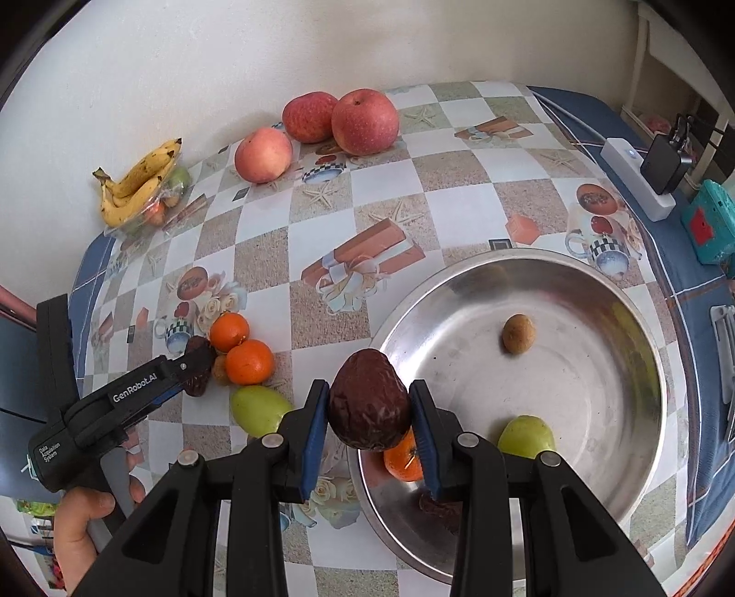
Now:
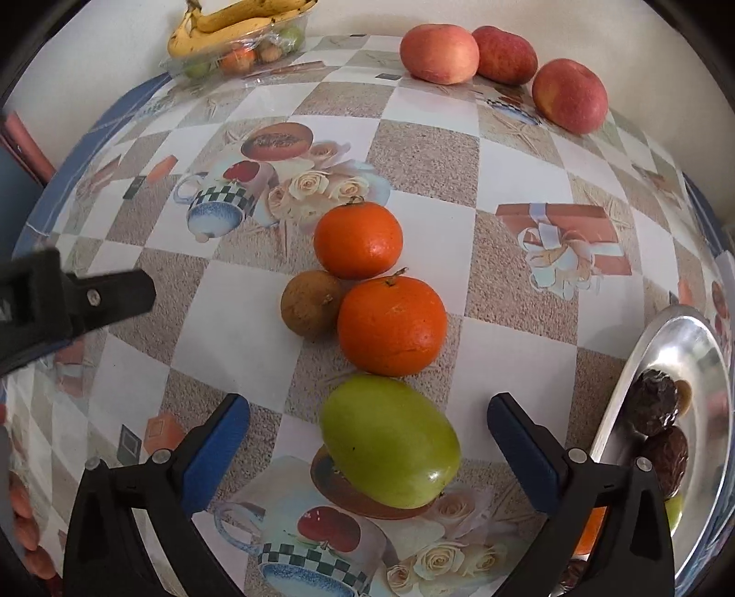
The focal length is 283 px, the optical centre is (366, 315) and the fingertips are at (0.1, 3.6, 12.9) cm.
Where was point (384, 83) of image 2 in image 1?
[237, 205]
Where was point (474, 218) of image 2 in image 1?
[289, 289]
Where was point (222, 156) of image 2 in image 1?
[169, 302]
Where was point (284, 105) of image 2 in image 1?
[188, 253]
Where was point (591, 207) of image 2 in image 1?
[375, 226]
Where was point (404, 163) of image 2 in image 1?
[251, 271]
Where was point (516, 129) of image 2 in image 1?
[318, 194]
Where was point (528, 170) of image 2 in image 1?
[322, 229]
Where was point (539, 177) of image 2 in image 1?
[330, 228]
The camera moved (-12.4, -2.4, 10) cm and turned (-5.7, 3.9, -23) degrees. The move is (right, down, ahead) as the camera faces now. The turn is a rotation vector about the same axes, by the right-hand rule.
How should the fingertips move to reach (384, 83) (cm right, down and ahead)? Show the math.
Match in image 1: (237, 205)
Lens distortion: too large to triangulate
Estimated depth: about 18.2 cm
Right of the camera: about 1.5 cm
Down from the camera: about -20.0 cm
Offset = (right, down, depth) - fingertips = (1.5, -20.0, 18.2) - (0.1, 3.6, 12.9) = (1.4, -23.6, 5.3) cm
Between the fingers? no
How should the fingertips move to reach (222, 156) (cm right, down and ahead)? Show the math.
Match in image 1: (169, 302)
Lens distortion: too large to triangulate
Estimated depth: about 16.2 cm
Right of the camera: about -10.4 cm
Down from the camera: about -11.6 cm
Offset = (right, down, depth) - fingertips = (-10.4, -11.6, 16.2) - (0.1, 3.6, 12.9) = (-10.5, -15.2, 3.3) cm
Between the fingers? no
